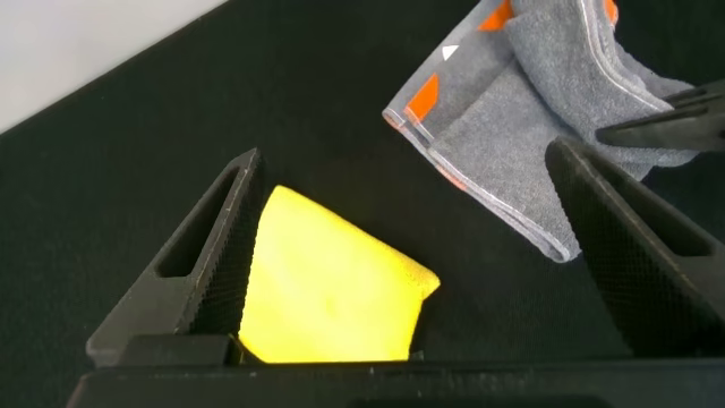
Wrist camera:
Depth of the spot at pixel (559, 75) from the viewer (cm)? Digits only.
28.6

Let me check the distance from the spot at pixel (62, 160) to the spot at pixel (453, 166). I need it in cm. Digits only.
35.5

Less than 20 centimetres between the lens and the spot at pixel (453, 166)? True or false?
false

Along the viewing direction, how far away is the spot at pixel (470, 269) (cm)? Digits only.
29.6

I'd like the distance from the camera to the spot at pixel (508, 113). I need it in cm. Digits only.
32.7

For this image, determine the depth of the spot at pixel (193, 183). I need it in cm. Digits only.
32.2

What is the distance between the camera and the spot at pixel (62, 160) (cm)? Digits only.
33.4

